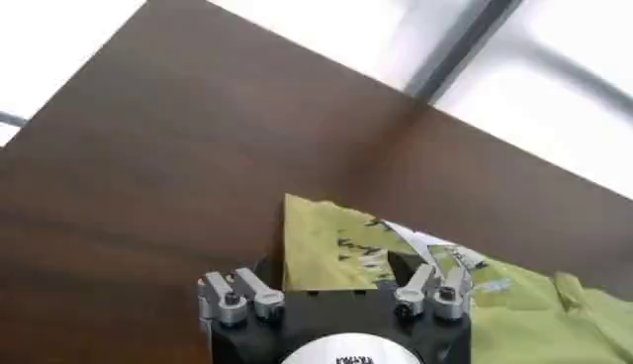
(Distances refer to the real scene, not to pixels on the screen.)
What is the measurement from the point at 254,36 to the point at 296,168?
0.256 meters

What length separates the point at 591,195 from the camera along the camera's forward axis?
622mm

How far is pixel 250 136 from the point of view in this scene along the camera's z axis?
351 millimetres

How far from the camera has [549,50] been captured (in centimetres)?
69.3

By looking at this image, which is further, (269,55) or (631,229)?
(631,229)

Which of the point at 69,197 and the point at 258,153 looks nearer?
the point at 69,197

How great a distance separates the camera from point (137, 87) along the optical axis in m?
0.329

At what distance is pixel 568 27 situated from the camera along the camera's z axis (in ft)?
2.150

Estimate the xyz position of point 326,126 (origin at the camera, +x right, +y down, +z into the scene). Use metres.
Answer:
(0.016, -0.073, 0.421)

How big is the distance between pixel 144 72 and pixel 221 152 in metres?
0.128

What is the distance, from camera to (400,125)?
502 millimetres

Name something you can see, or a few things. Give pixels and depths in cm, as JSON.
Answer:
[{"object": "white label", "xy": [419, 241], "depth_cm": 35.2}]

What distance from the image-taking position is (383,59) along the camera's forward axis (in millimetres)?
709

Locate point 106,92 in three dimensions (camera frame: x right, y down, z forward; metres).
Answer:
(-0.199, -0.086, 0.309)

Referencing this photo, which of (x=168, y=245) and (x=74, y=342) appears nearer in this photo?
(x=74, y=342)

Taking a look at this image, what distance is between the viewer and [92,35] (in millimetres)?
662

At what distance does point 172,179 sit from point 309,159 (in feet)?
0.485

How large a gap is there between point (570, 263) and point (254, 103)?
476 millimetres
